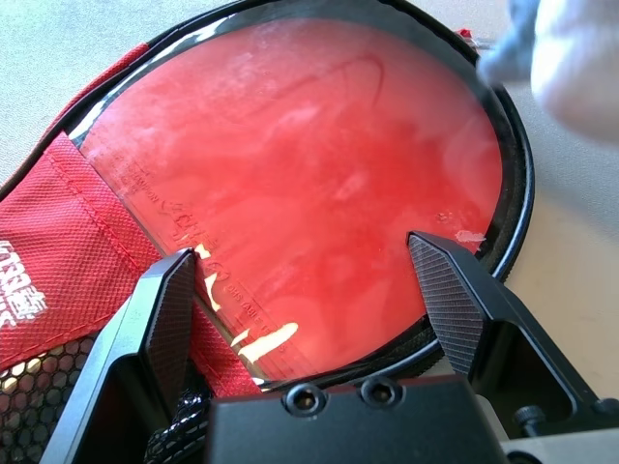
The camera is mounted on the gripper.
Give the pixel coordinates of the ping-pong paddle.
[309, 185]

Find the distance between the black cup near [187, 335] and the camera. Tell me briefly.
I can't spot any black cup.

